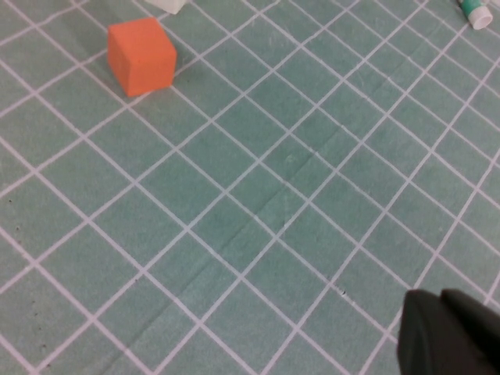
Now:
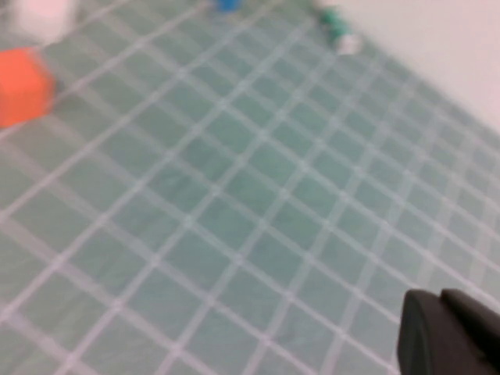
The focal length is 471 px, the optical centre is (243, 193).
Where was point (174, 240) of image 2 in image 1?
[293, 219]
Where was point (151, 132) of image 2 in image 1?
[271, 107]
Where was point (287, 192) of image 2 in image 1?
[409, 177]
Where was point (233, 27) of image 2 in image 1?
[355, 0]
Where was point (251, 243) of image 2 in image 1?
[370, 229]
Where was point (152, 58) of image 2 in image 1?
[272, 30]
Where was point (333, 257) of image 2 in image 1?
[458, 251]
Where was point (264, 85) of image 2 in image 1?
[386, 62]
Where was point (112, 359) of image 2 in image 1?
[233, 333]
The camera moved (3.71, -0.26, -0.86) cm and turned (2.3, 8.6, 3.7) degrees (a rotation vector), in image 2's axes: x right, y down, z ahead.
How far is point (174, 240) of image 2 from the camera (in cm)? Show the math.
In image 1: (293, 219)
Lens distortion: small
With the camera's turn undone = (293, 219) rotated by (-2.3, -8.6, -3.7) degrees = (224, 237)
Shift in x = 224 - 174 = 50 px
Pixels from centre = 224 - 243 = -19 px
Depth = (focal length · move right - pixels from centre · move ahead) / shift = (471 · 3.71 - (-19) · (-0.86)) / 50 = (1747.41 - 16.34) / 50 = 1731.07 / 50 = 34.6 cm
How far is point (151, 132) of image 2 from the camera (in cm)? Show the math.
In image 1: (271, 107)
Lens distortion: small
With the camera's turn undone = (271, 107) rotated by (-2.3, -8.6, -3.7) degrees = (195, 127)
Shift in x = 195 - 151 = 44 px
Pixels from centre = 195 - 243 = -48 px
Depth = (focal length · move right - pixels from centre · move ahead) / shift = (471 · 3.71 - (-48) · (-0.86)) / 44 = (1747.41 - 41.28) / 44 = 1706.13 / 44 = 38.8 cm
